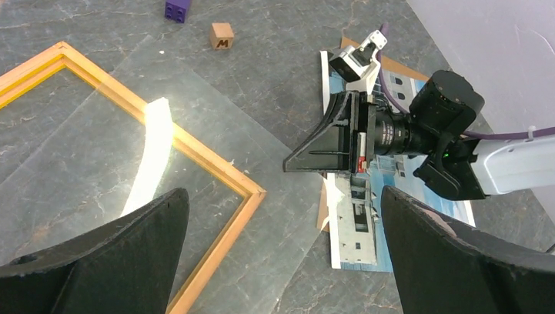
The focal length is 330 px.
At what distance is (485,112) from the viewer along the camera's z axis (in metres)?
0.757

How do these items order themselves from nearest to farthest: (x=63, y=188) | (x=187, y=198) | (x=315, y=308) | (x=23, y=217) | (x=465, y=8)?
(x=187, y=198) → (x=23, y=217) → (x=63, y=188) → (x=315, y=308) → (x=465, y=8)

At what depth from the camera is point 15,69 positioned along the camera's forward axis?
1.339 feet

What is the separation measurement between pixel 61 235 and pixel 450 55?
848 millimetres

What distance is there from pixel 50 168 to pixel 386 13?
728 mm

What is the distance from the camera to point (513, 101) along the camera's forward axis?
2.308 ft

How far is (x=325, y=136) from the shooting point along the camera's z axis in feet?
1.315

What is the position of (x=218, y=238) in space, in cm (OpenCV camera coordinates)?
(-7.3, 10.1, 41.3)

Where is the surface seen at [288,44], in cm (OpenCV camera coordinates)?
(2.0, -20.7, 60.9)

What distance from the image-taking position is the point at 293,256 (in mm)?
446

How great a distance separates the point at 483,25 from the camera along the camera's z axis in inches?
28.48

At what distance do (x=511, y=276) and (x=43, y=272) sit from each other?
8.8 centimetres

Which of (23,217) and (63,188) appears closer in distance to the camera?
(23,217)

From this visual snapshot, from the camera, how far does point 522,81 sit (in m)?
0.681

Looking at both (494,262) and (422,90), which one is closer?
(494,262)

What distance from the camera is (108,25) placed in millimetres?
492

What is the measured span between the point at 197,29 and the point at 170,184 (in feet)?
0.891

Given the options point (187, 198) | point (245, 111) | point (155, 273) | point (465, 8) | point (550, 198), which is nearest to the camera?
point (155, 273)

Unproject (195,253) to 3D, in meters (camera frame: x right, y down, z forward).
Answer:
(-0.098, 0.117, 0.406)

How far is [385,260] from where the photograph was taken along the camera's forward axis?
1.604 feet

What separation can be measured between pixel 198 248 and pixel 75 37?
34.0 centimetres

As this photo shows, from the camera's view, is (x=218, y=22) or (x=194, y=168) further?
(x=218, y=22)

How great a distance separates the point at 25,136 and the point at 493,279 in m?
0.474
